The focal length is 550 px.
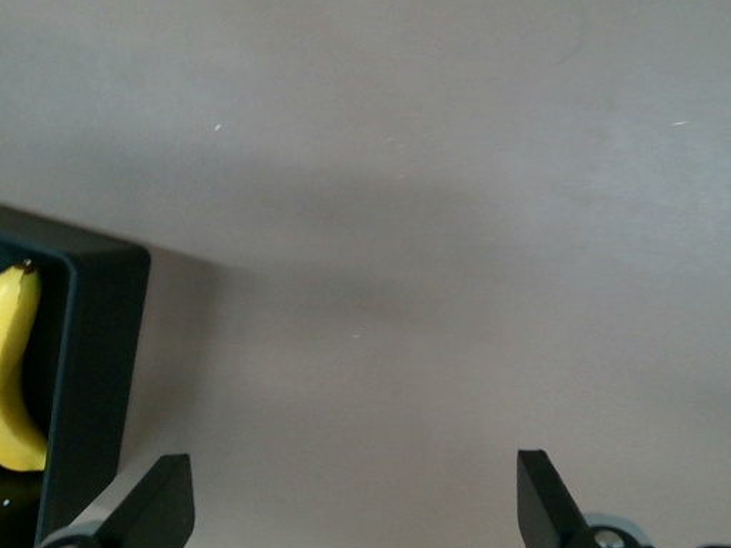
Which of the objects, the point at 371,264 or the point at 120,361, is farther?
the point at 120,361

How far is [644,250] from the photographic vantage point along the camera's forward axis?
1.255 ft

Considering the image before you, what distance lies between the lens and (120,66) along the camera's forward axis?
1.465 ft

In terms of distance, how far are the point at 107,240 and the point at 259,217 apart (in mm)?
124

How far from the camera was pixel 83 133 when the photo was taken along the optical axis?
0.463 m

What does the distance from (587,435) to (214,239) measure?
329 millimetres

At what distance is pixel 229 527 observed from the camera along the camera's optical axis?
49.3 cm

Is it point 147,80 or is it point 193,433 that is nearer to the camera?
point 147,80

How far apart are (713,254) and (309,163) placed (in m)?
0.300

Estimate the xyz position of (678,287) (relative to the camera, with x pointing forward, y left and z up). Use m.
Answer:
(0.381, -0.223, -0.010)

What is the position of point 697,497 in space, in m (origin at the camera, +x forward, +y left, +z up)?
(0.402, -0.248, -0.167)

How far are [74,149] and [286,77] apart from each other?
0.193m

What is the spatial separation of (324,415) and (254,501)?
0.344 feet

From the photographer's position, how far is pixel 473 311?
417 mm

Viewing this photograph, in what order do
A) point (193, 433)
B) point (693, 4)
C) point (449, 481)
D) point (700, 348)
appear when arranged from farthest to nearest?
point (193, 433)
point (449, 481)
point (700, 348)
point (693, 4)

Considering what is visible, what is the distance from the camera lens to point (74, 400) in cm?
40.1

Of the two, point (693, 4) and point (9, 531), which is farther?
point (9, 531)

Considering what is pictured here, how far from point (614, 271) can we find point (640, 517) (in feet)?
0.628

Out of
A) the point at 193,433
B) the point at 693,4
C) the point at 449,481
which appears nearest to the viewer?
the point at 693,4

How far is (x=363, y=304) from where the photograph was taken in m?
0.434

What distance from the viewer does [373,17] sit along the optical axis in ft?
1.304

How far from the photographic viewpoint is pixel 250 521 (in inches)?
19.19

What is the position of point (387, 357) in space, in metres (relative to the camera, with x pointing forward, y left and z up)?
(0.437, -0.018, -0.066)
